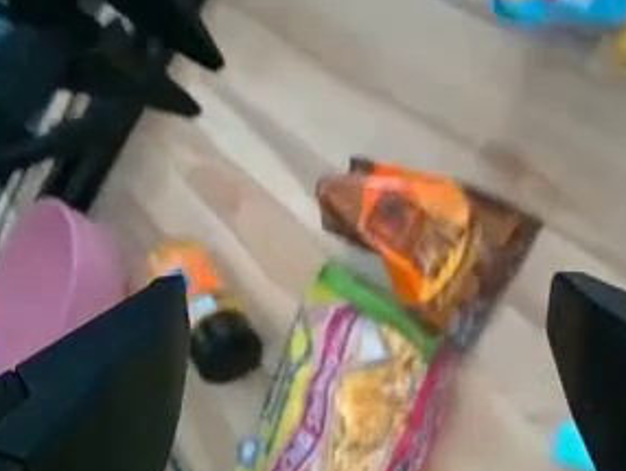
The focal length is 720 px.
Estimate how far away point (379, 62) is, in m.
0.47
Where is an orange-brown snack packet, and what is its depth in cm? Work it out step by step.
Position in the image: (449, 237)
Edge pixels: (318, 192), (504, 285)
Size in pixels = √((504 − 318)² + (285 − 192)²) = 208 px
Physical size ≈ 12.1 cm
Distance from the camera = focal length × physical size / size in pixels = 720 × 12.1 / 208 = 41.9 cm
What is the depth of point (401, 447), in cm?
34.4
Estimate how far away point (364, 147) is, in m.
0.46
